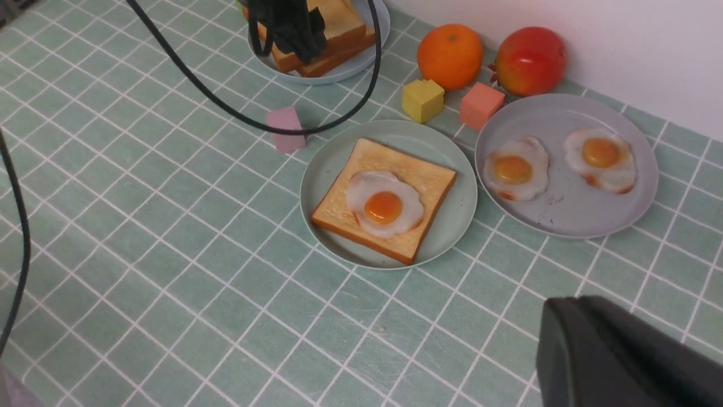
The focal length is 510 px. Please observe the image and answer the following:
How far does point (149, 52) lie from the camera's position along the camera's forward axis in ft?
2.277

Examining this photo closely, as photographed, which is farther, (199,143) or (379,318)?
(199,143)

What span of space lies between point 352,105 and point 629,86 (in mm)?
318

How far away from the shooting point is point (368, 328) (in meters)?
0.482

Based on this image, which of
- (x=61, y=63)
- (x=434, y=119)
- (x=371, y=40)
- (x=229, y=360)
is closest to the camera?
(x=229, y=360)

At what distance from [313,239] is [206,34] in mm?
364

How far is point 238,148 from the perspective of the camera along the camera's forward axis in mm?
603

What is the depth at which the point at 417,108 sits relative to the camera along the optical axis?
22.98 inches

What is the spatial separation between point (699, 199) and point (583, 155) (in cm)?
12.3

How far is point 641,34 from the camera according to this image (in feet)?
1.721

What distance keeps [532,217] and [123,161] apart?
0.465m

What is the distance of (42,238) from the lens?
553 mm

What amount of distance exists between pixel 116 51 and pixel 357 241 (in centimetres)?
45.3

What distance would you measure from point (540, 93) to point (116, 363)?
1.707 feet

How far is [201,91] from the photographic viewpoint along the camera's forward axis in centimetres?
65.2

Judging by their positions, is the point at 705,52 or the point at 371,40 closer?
the point at 705,52

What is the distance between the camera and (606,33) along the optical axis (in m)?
0.547

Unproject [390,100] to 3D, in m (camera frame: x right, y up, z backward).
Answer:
(0.022, 0.137, -0.625)

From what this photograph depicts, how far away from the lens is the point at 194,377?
0.469 metres

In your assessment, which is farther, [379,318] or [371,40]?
[371,40]

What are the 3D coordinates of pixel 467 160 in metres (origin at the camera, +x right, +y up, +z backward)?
(0.101, 0.055, -0.546)

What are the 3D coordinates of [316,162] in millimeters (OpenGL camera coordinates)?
(-62, 56, -566)

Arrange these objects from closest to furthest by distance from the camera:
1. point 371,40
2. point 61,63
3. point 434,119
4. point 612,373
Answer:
point 612,373, point 434,119, point 371,40, point 61,63
